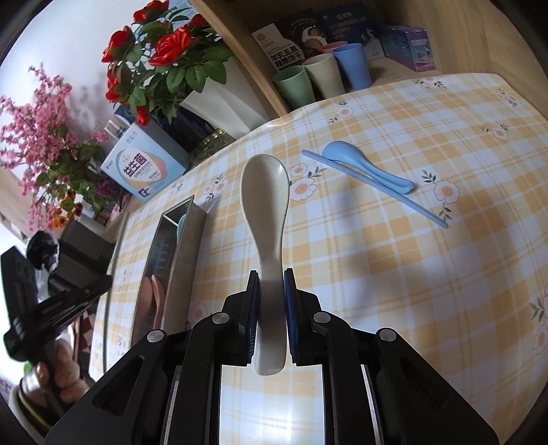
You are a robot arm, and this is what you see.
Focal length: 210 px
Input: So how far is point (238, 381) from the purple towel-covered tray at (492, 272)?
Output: I'd need a view that shows the purple towel-covered tray, and this one doesn't.
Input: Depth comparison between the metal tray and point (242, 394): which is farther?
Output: The metal tray is the more distant one.
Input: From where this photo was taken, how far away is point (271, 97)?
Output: Maybe 34.1 cm.
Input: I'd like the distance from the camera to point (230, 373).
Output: Estimated at 18.0 cm.
